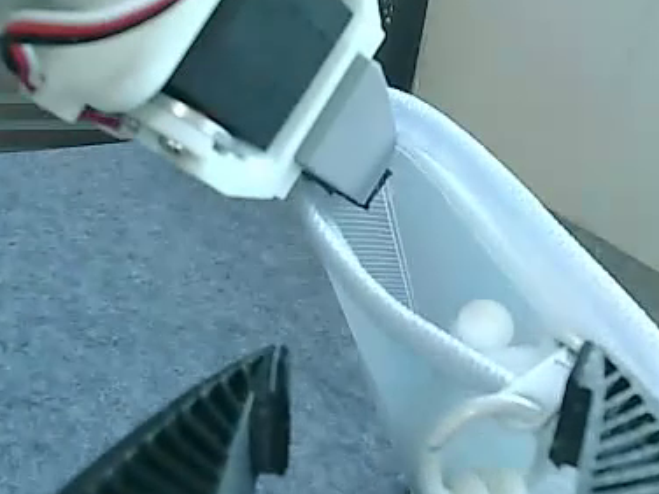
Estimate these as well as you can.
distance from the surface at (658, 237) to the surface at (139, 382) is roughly 38 cm
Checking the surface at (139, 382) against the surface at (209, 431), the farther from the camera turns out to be the surface at (139, 382).
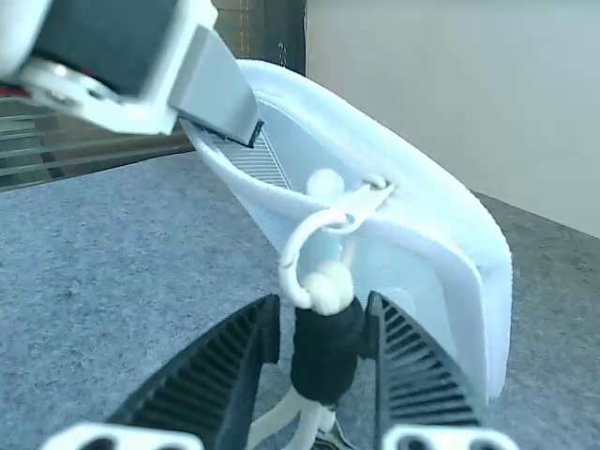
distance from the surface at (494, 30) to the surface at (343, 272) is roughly 44 cm
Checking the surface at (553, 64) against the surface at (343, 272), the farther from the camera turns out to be the surface at (553, 64).
